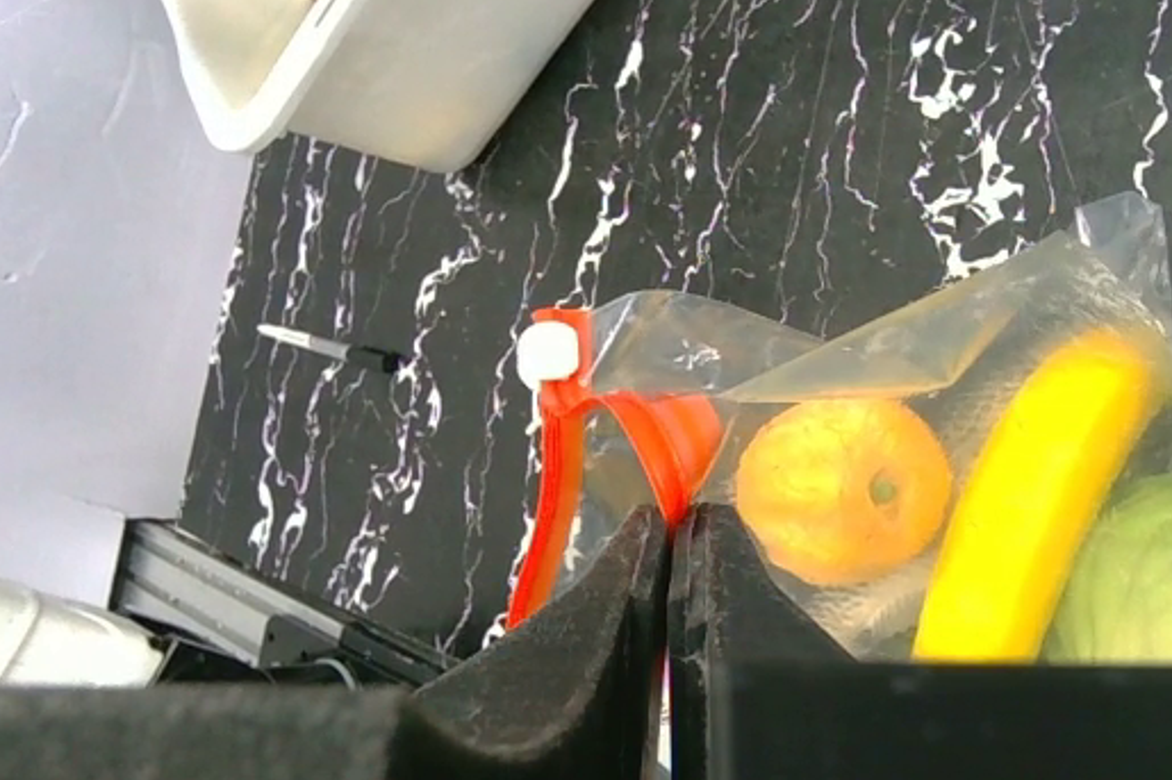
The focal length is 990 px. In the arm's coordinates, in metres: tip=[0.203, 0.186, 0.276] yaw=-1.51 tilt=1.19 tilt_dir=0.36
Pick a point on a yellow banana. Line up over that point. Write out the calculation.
Yellow banana: at (1086, 401)
Spot straight below the gripper: (1017, 563)
Offset right in the picture: about 0.018 m
Offset up in the picture: about 0.044 m
Picture right, in the arm's axes = (cos(yaw), sin(yaw)) = (cos(-1.51), sin(-1.51)) = (0.061, -0.998)
Picture up, in the arm's axes = (-sin(yaw), cos(yaw)) = (0.998, 0.061)
Move = offset right * picture right + offset up * picture up = 0.018 * (0.061, -0.998) + 0.044 * (0.998, 0.061) = (0.045, -0.015) m
New position = tip + move = (0.203, 0.186) + (0.045, -0.015) = (0.248, 0.171) m
Distance to move = sqrt(0.045^2 + (-0.015)^2) = 0.047 m
Lined up to begin with (within 0.02 m)? 0.047 >= 0.02, so no
